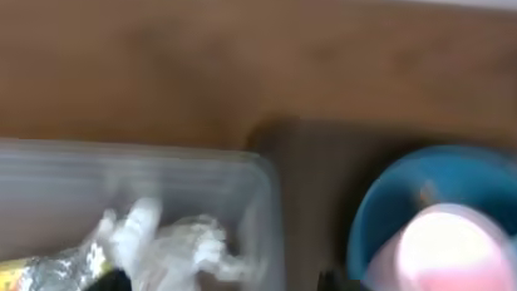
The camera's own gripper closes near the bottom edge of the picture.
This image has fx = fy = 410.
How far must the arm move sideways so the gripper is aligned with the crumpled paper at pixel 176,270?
Left by 0.033m.
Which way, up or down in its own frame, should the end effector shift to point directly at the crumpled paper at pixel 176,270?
Down.
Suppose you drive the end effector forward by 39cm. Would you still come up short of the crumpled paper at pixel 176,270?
No.
